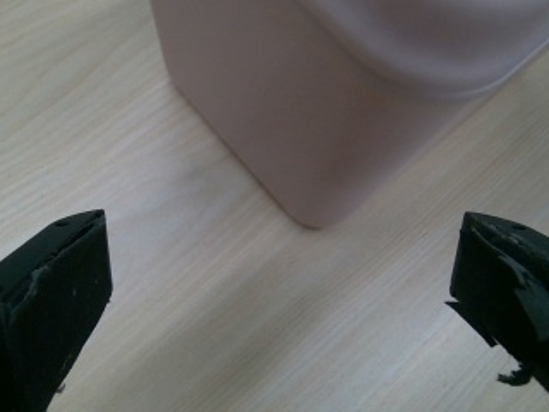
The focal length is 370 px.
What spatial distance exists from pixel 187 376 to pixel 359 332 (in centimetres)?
8.8

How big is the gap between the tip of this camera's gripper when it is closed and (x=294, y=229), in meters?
0.094

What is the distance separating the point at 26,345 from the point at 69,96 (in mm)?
204

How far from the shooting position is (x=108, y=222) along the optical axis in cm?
19.6

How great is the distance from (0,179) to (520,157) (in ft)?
1.012

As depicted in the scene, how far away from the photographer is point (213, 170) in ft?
0.701

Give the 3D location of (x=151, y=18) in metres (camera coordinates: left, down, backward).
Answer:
(0.084, -0.128, -0.247)

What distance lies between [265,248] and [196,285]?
4.1cm

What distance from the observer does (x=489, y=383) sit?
0.624 feet

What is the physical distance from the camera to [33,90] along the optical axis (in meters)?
0.219

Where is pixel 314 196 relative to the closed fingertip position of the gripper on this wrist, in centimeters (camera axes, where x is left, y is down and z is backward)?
(-1.6, -1.2, -5.1)

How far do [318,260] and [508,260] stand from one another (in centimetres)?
12.8

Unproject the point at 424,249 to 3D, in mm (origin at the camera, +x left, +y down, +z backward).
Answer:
(-82, 24, -212)

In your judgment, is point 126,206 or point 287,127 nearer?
point 287,127

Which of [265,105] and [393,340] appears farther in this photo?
[393,340]

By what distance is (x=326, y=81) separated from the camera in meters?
0.105

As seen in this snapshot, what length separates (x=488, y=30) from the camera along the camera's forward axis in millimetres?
76

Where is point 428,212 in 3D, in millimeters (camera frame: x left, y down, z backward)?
(-87, 3, -220)

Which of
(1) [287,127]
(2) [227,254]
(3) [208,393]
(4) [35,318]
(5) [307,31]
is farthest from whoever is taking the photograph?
(2) [227,254]

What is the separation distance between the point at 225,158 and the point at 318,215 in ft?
0.224

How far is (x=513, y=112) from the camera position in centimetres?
25.2

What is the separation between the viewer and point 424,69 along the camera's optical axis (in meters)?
0.082

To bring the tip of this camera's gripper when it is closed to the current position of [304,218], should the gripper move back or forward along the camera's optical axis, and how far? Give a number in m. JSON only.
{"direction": "forward", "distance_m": 0.080}

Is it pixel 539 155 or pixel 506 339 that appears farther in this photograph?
pixel 539 155

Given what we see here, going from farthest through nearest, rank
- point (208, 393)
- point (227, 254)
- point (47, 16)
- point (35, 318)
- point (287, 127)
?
point (47, 16) → point (227, 254) → point (208, 393) → point (287, 127) → point (35, 318)

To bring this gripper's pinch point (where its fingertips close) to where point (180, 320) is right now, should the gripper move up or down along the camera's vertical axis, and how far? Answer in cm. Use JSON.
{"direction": "down", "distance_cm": 5.0}

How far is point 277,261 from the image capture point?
200 millimetres
